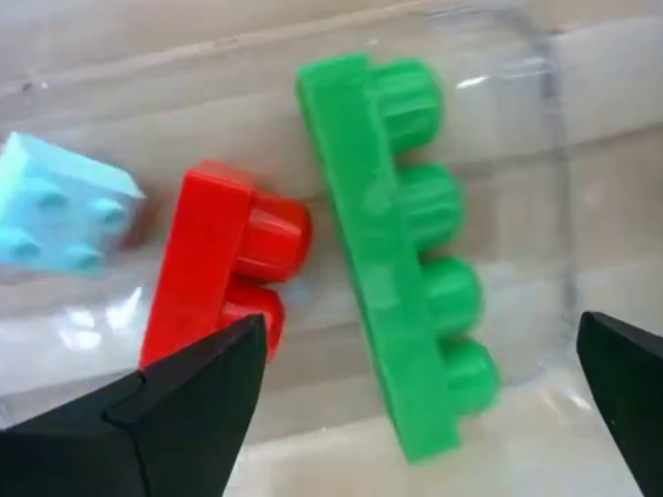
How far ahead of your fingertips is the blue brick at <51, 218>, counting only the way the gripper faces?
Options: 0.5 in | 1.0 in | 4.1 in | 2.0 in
1.0 in
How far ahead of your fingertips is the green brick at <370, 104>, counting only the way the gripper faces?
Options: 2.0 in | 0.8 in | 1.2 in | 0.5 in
1.2 in
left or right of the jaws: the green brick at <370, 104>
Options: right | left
left
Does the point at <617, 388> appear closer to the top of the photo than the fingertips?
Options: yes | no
no
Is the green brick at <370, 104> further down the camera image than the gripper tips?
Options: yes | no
no
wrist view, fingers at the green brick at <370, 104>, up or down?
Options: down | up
up
